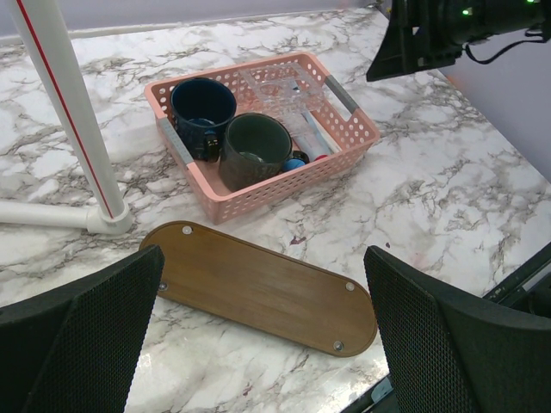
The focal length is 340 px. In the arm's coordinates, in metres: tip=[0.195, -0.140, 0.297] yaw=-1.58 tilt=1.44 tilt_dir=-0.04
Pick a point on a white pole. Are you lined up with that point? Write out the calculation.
White pole: at (37, 17)
Where the gripper would land if lowered straight down: (214, 356)
Offset right in the image ≈ -0.133 m
Offset up in the image ≈ 0.126 m
Image right, in the arm's axes = (cos(yaw), sin(yaw)) = (cos(-1.58), sin(-1.58)) = (-0.009, -1.000)
Image up, in the arm's axes = (-sin(yaw), cos(yaw)) = (1.000, -0.009)
Move = offset right × image right + offset up × image up = -0.133 × (-0.009, -1.000) + 0.126 × (1.000, -0.009) = (0.127, 0.132) m
New position = tip + move = (0.195, -0.140) + (0.127, 0.132) = (0.322, -0.008) m
Distance to move = √(0.127² + 0.132²) = 0.183 m
Lined up (within 0.02 m)? 0.183 ≥ 0.02, so no
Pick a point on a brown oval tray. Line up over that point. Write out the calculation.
Brown oval tray: at (219, 274)
Where the gripper would land if lowered straight down: (214, 356)
Offset right in the image ≈ -0.005 m
Offset up in the image ≈ 0.088 m
Image right, in the arm's axes = (cos(yaw), sin(yaw)) = (cos(-1.58), sin(-1.58)) = (-0.009, -1.000)
Image up, in the arm's axes = (-sin(yaw), cos(yaw)) = (1.000, -0.009)
Move = offset right × image right + offset up × image up = -0.005 × (-0.009, -1.000) + 0.088 × (1.000, -0.009) = (0.088, 0.004) m
New position = tip + move = (0.195, -0.140) + (0.088, 0.004) = (0.283, -0.136) m
Distance to move = √(0.088² + 0.004²) = 0.088 m
Lined up to begin with (within 0.02 m)? 0.088 ≥ 0.02, so no
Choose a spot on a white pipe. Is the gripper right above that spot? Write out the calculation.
White pipe: at (14, 212)
Where the gripper would land if lowered straight down: (214, 356)
Offset right in the image ≈ -0.249 m
Offset up in the image ≈ 0.142 m
Image right, in the arm's axes = (cos(yaw), sin(yaw)) = (cos(-1.58), sin(-1.58)) = (-0.009, -1.000)
Image up, in the arm's axes = (-sin(yaw), cos(yaw)) = (1.000, -0.009)
Move = offset right × image right + offset up × image up = -0.249 × (-0.009, -1.000) + 0.142 × (1.000, -0.009) = (0.144, 0.248) m
New position = tip + move = (0.195, -0.140) + (0.144, 0.248) = (0.339, 0.108) m
Distance to move = √(0.144² + 0.248²) = 0.287 m
Lined up (within 0.02 m)? 0.287 ≥ 0.02, so no
